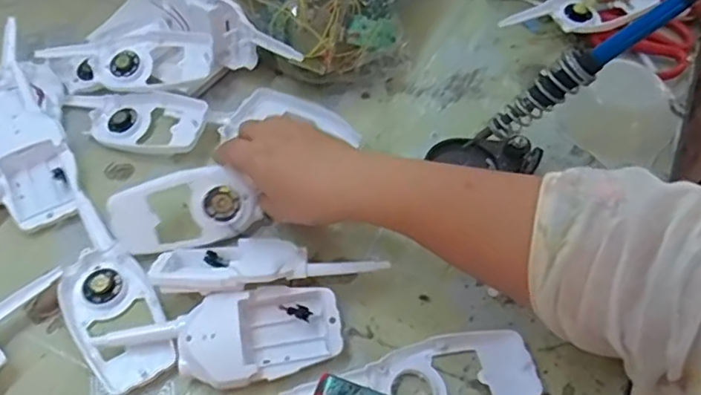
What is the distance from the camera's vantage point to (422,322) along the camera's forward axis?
0.435 metres

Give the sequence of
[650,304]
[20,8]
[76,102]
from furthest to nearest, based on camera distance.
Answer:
1. [20,8]
2. [76,102]
3. [650,304]

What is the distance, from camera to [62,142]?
0.493m

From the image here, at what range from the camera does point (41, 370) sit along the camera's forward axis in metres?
0.410

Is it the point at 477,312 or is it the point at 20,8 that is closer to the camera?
the point at 477,312

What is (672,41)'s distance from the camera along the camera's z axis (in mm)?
595

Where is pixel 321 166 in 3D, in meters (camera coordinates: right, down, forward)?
(-0.019, -0.020, 0.394)

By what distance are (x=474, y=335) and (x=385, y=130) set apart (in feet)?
0.680

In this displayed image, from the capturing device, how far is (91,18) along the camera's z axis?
0.634m

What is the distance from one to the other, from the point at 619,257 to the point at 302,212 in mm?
200

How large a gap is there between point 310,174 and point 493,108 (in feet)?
0.794

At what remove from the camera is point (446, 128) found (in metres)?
0.547

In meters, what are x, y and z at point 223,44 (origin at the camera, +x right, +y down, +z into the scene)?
(-0.120, -0.146, 0.567)

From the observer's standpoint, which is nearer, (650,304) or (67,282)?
(650,304)

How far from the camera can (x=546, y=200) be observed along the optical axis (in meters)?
0.349

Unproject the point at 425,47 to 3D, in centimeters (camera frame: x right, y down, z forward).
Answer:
(7.6, -15.2, 60.6)

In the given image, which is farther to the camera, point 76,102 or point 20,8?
point 20,8

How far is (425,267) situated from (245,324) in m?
0.141

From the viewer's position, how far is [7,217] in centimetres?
47.4

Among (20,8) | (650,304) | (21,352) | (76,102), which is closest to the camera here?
(650,304)

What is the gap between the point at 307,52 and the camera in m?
0.542

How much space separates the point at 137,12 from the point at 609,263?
50.1cm

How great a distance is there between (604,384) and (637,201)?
0.477 feet
